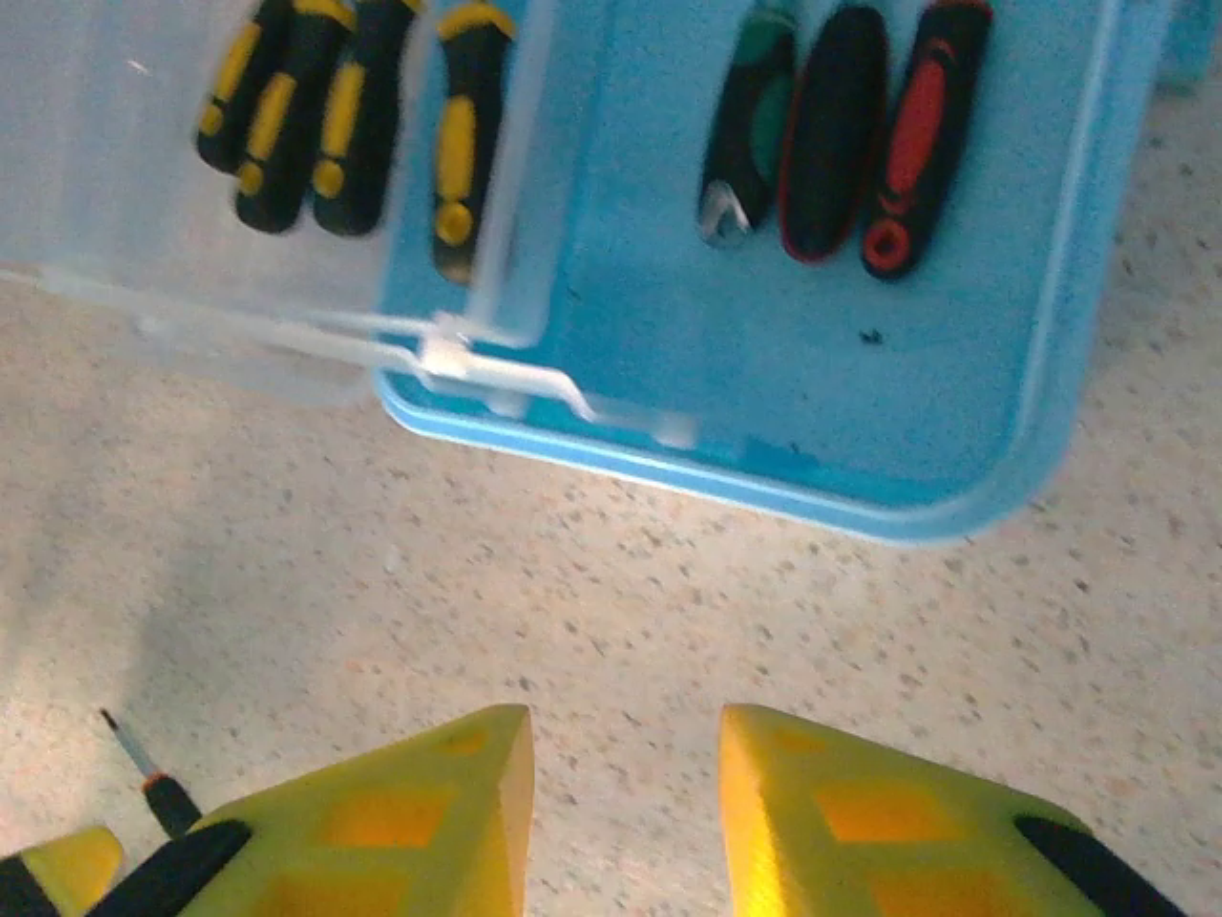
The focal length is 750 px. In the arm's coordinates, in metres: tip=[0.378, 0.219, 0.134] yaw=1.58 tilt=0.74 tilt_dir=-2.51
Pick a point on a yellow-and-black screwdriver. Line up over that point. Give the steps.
Yellow-and-black screwdriver: at (363, 104)
Spot straight below the gripper: (837, 645)
Offset right in the picture ≈ -0.084 m
Offset up in the picture ≈ 0.130 m
Picture right, in the arm's axes = (cos(yaw), sin(yaw)) = (cos(1.58), sin(1.58)) = (-0.009, 1.000)
Picture up, in the arm's axes = (-sin(yaw), cos(yaw)) = (-1.000, -0.009)
Move = offset right * picture right + offset up * picture up = -0.084 * (-0.009, 1.000) + 0.130 * (-1.000, -0.009) = (-0.129, -0.085) m
New position = tip + move = (0.378, 0.219) + (-0.129, -0.085) = (0.249, 0.134) m
Length of the move = sqrt((-0.129)^2 + (-0.085)^2) = 0.154 m
Lined up before the move (within 0.02 m)? 0.154 >= 0.02, so no
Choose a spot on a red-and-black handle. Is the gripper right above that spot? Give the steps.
Red-and-black handle: at (927, 134)
Spot straight below the gripper: (837, 645)
Offset right in the picture ≈ 0.032 m
Offset up in the picture ≈ 0.124 m
Picture right, in the arm's axes = (cos(yaw), sin(yaw)) = (cos(1.58), sin(1.58)) = (-0.009, 1.000)
Picture up, in the arm's axes = (-sin(yaw), cos(yaw)) = (-1.000, -0.009)
Move = offset right * picture right + offset up * picture up = 0.032 * (-0.009, 1.000) + 0.124 * (-1.000, -0.009) = (-0.124, 0.031) m
New position = tip + move = (0.378, 0.219) + (-0.124, 0.031) = (0.254, 0.250) m
Length of the move = sqrt((-0.124)^2 + 0.031^2) = 0.128 m
Lined up (within 0.02 m)? 0.128 >= 0.02, so no
